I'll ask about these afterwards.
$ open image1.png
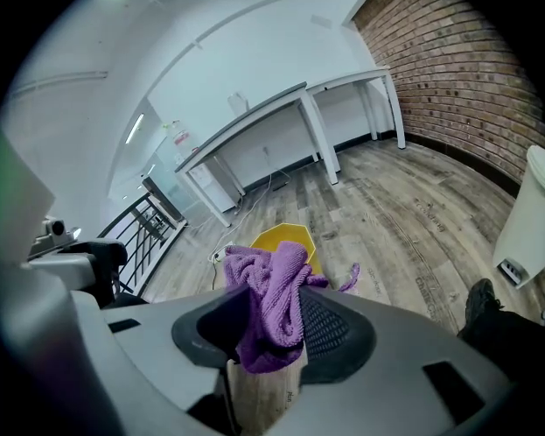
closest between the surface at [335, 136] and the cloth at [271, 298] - the cloth at [271, 298]
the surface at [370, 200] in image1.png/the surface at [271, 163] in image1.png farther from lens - the surface at [271, 163] in image1.png
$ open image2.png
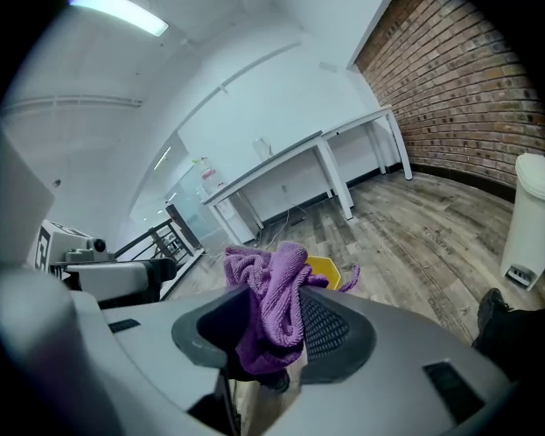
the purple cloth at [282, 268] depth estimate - 0.3 feet
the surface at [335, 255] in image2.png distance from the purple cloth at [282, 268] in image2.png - 2.7 feet
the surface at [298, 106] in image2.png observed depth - 4.3 feet
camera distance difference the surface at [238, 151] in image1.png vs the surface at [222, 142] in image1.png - 2.3 feet
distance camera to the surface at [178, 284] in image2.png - 5.7 feet
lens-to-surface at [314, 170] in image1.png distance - 4.5 feet
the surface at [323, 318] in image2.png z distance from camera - 0.2 feet
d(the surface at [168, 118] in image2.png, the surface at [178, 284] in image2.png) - 9.1 feet
